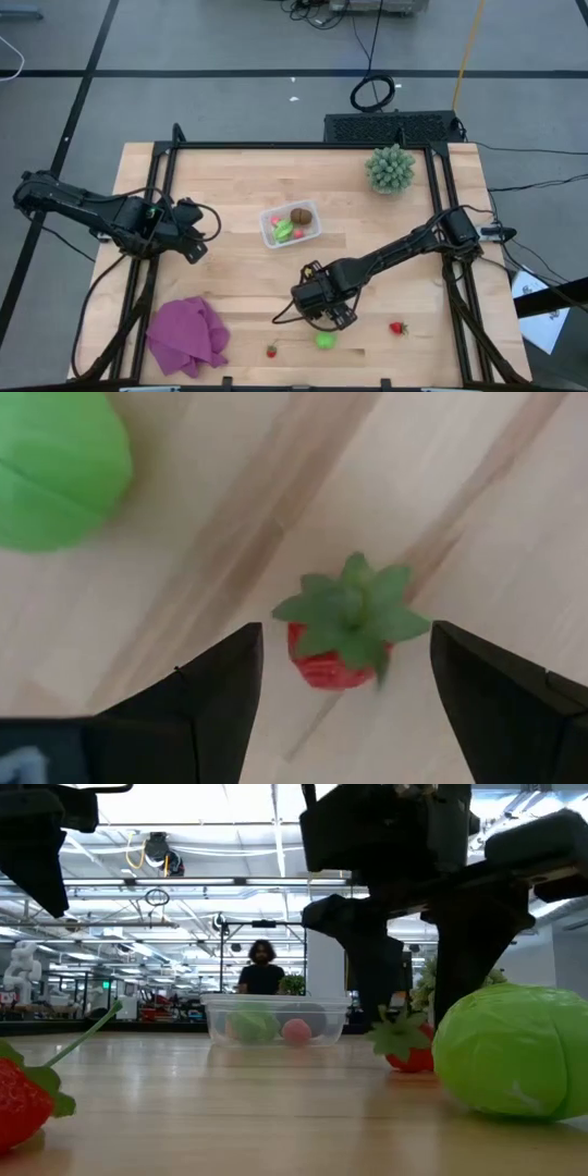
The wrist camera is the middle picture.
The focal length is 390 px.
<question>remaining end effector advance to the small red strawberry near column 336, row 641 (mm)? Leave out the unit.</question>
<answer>12</answer>
